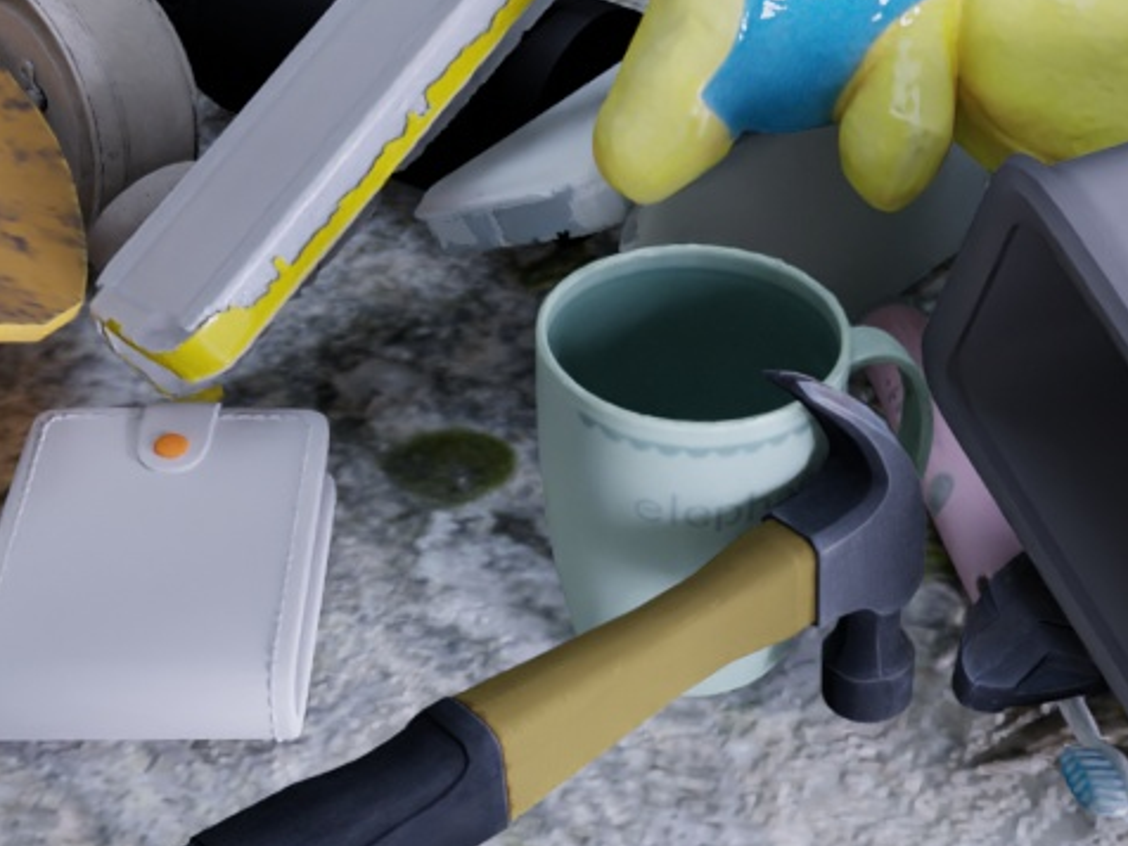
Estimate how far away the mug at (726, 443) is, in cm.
59.3
